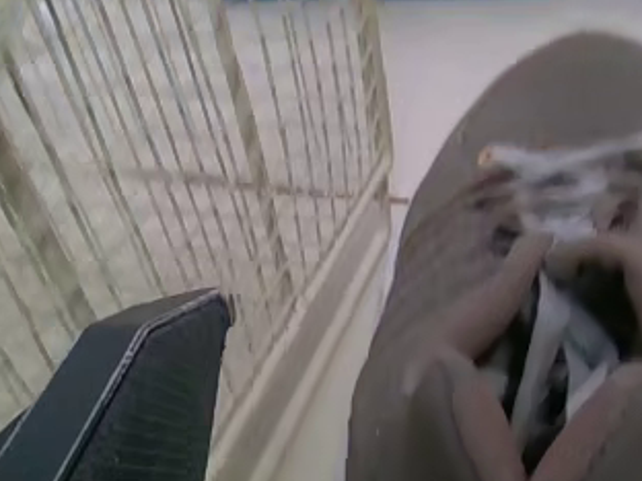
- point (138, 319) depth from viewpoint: 9 cm
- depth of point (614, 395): 9 cm
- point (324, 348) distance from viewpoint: 26 cm
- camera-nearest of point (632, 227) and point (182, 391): Point (182, 391)
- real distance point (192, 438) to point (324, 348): 18 cm
